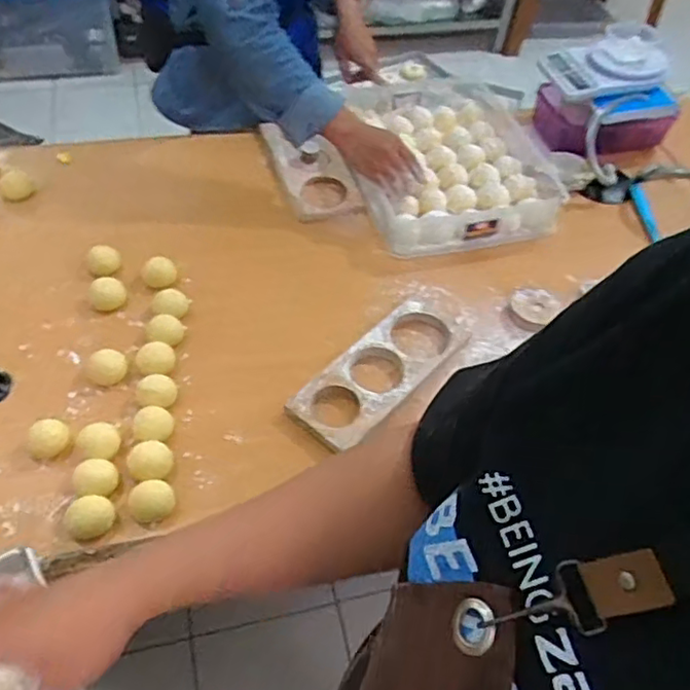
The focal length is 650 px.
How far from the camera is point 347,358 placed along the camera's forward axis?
0.79m

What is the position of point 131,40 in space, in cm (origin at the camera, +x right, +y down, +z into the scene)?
(-76.1, -108.3, 229.3)

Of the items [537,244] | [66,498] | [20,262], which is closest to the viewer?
[66,498]

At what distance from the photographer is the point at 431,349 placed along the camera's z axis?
85.2 cm

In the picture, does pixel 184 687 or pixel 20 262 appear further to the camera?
pixel 184 687

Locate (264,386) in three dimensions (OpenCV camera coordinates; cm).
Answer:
(-9.9, 5.1, 79.6)

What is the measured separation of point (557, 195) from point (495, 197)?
0.10m

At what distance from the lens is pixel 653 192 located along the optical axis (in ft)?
3.38

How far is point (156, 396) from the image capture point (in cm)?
75.3

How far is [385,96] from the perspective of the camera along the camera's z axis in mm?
1113

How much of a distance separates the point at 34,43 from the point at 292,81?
178.9 cm

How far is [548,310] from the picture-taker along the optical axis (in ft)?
2.84

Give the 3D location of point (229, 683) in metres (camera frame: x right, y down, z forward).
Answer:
(-0.204, 0.600, 1.149)

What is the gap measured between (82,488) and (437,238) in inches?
22.71

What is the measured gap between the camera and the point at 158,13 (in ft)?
3.58

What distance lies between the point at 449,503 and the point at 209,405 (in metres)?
0.53

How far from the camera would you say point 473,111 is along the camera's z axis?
3.799 ft

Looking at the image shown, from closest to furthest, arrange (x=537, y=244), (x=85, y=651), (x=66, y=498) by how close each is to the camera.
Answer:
1. (x=85, y=651)
2. (x=66, y=498)
3. (x=537, y=244)

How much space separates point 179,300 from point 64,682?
53.6cm

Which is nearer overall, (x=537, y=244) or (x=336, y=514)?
(x=336, y=514)

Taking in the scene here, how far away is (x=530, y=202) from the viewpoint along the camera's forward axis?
38.40 inches

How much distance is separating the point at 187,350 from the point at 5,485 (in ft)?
0.83

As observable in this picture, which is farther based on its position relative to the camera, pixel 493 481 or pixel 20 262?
pixel 20 262
